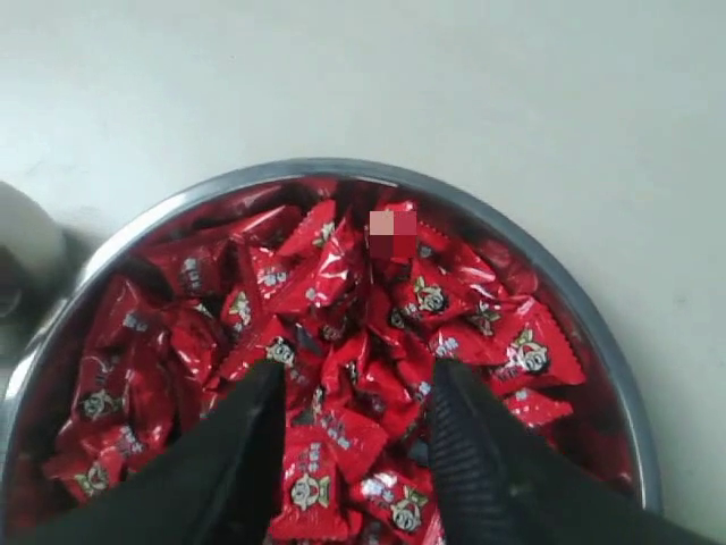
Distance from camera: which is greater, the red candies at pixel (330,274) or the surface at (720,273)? the surface at (720,273)
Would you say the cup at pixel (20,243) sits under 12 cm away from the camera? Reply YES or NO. NO
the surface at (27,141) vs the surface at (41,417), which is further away the surface at (27,141)
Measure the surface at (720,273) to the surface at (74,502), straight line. approx. 27.9 cm
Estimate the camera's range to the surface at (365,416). approx. 20.9 cm
